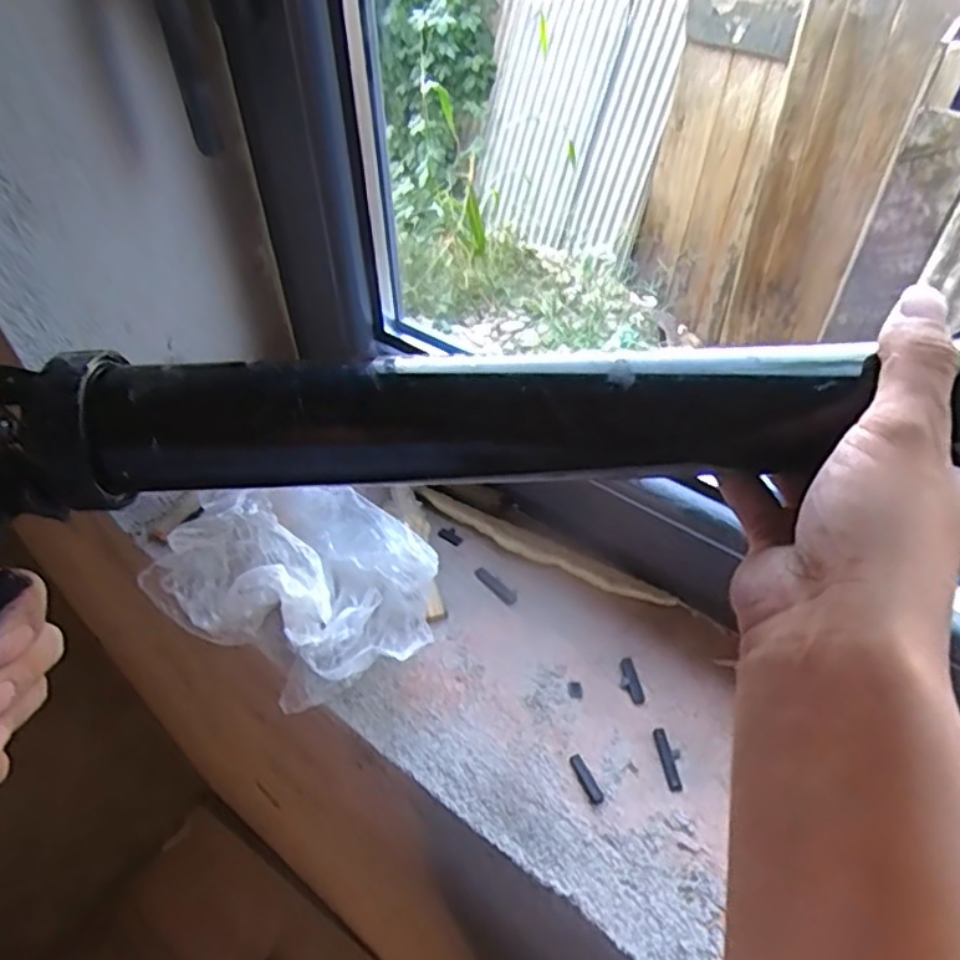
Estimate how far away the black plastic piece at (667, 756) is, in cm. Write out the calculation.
Edge pixels: (659, 728), (678, 792)
True size ≈ 4.5 cm
Apparent size = √((678 - 659)² + (792 - 728)²) = 67 px
Focal length ≈ 720 px
Distance from the camera = focal length × true size / apparent size = 720 × 4.5 / 67 = 48.4 cm
